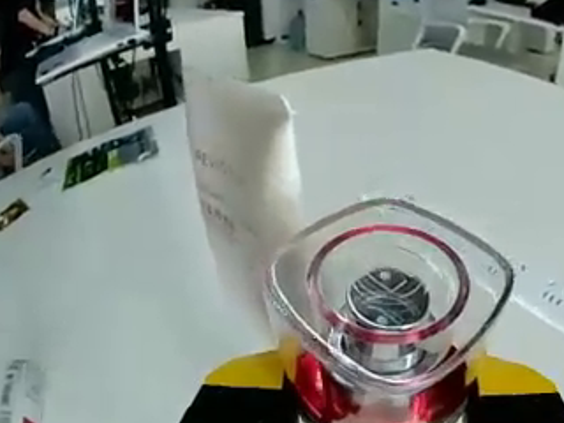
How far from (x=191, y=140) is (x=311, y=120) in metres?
0.434

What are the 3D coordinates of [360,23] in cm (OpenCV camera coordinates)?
(72.4, -192.6, 341.9)

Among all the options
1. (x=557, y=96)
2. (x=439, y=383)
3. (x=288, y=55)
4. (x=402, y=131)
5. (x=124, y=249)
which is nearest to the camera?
(x=439, y=383)

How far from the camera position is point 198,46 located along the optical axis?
1872 millimetres

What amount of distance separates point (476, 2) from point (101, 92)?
2.360m

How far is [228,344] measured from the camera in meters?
0.247

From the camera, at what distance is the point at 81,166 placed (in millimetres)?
507

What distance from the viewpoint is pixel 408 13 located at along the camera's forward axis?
2283 mm

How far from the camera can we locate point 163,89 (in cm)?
92.1

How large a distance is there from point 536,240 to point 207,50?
1.974 m

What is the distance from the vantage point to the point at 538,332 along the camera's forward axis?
0.204m

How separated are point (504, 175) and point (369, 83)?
36.2 centimetres

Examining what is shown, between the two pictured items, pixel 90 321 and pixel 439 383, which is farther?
pixel 90 321

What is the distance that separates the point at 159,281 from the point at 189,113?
0.739 feet

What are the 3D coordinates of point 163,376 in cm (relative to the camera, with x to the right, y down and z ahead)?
(-8.7, 11.1, 23.0)

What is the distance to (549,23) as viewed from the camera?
1.490m

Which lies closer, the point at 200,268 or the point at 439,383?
the point at 439,383

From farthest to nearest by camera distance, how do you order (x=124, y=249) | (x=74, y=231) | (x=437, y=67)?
(x=437, y=67), (x=74, y=231), (x=124, y=249)

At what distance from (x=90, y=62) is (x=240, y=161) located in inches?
28.85

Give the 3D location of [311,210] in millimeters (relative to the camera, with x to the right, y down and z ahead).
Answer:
(28, -1, 356)

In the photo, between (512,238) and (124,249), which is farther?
(124,249)

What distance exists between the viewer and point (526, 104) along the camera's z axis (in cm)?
52.7

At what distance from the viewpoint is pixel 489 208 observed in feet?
1.051
